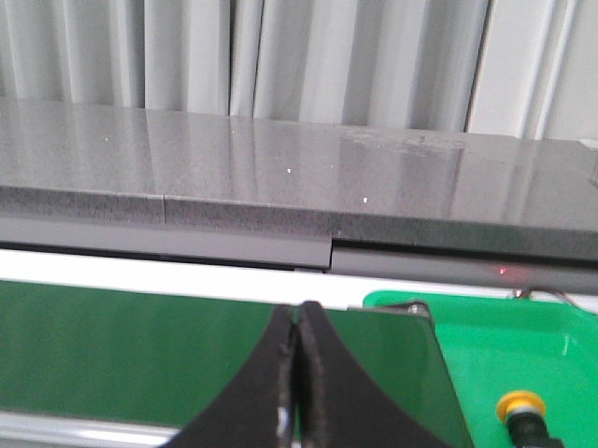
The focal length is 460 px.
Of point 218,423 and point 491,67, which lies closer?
point 218,423

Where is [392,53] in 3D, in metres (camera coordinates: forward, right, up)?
(1.109, 0.233, 0.383)

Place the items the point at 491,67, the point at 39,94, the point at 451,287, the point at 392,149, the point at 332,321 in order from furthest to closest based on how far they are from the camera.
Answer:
1. the point at 39,94
2. the point at 491,67
3. the point at 392,149
4. the point at 451,287
5. the point at 332,321

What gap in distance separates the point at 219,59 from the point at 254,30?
107 mm

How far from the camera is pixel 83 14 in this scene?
3.615 ft

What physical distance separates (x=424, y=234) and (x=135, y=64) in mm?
879

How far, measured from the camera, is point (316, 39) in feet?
3.649

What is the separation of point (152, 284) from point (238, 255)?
0.382 ft

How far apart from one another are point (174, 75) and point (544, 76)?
88.9 cm

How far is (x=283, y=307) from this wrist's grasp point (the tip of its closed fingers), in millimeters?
12

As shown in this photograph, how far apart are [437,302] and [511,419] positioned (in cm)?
16.3

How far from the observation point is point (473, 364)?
18.45 inches

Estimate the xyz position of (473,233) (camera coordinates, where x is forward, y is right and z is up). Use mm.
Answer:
(584, 224, -26)

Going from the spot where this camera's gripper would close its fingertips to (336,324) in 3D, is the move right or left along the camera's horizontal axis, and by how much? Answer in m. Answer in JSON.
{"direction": "right", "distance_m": 0.032}

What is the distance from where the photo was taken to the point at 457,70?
1.106 metres

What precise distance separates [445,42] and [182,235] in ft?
2.689

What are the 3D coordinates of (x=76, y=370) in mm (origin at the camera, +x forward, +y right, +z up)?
(328, -155, -111)

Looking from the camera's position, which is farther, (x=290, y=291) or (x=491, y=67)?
(x=491, y=67)

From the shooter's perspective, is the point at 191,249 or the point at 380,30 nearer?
the point at 191,249

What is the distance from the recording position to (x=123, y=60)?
1.122m

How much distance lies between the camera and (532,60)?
1073 mm

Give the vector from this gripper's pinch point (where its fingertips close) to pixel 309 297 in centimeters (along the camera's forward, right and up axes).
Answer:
(45.2, 1.4, -7.2)

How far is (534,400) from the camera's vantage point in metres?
0.374

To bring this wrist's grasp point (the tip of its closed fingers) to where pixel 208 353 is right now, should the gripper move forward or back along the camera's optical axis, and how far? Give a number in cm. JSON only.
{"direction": "forward", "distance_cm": 23.6}

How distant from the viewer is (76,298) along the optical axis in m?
0.406

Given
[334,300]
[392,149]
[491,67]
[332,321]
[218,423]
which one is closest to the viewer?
[218,423]

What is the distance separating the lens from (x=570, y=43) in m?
1.058
